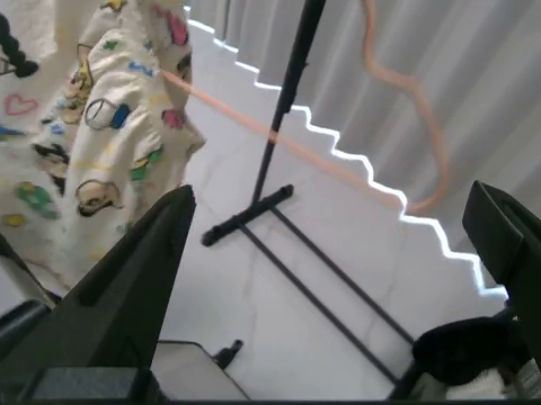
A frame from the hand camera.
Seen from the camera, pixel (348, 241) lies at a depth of 1323 mm.
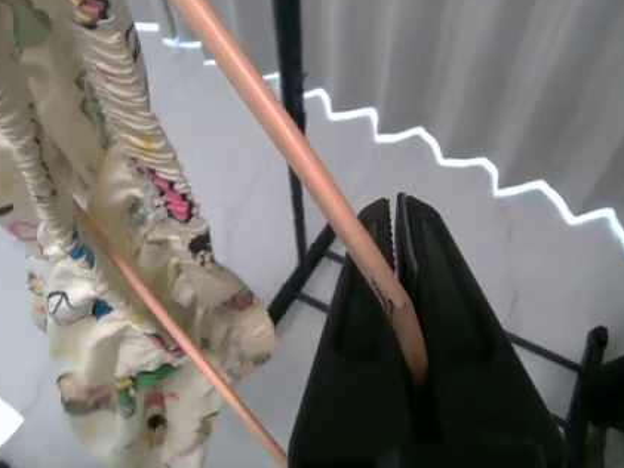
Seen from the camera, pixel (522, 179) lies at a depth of 1376 mm.
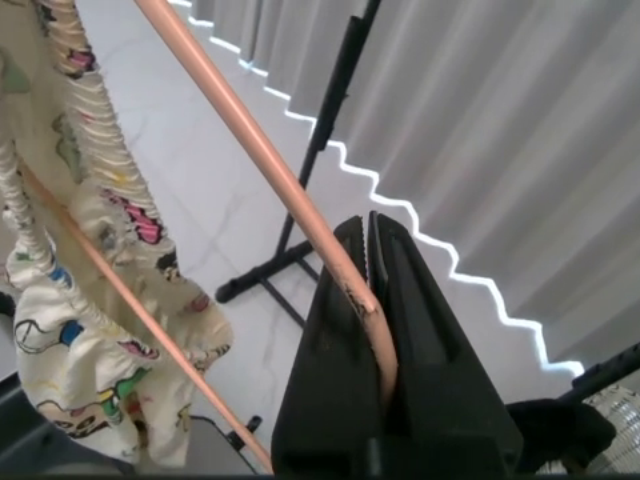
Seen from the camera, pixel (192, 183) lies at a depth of 1429 mm.
